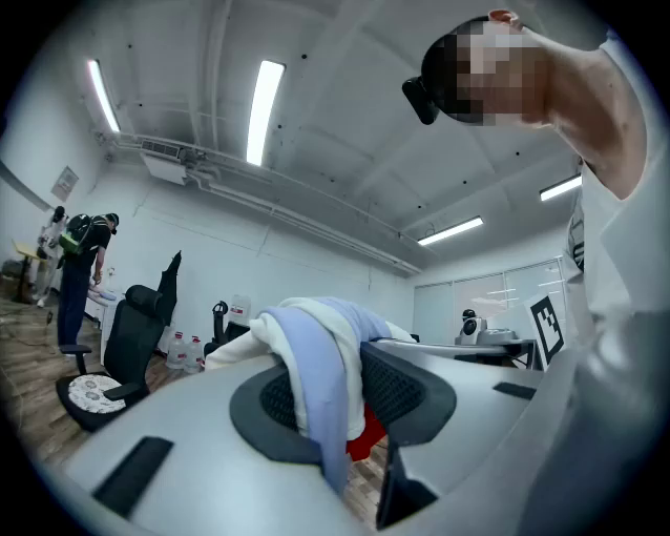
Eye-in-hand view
Input: Next, the distance between the spot at pixel (325,255) and the spot at pixel (233,180). [m]
Output: 2.25
Input: Checking: how far is the spot at pixel (299,141) from the spot at pixel (370,192), in m?
Output: 1.62
Input: Guess how far the spot at pixel (449,325) is from the lens. [m]
Output: 2.75
Input: Find the real distance, not the image one, between the spot at pixel (449,325) and the spot at pixel (331,189). [m]
Output: 3.73
Input: Estimate the camera's range to the spot at pixel (331,189). [m]
Output: 3.06
Input: The spot at pixel (370,192) vs the spot at pixel (299,141): is the first one nearer the camera?
Output: No.
Input: is the camera less than 5.3 m away from the spot at pixel (233,180)
Output: Yes.
Input: Compute the depth of the spot at pixel (244,207) in camera coordinates. [m]
Output: 2.58
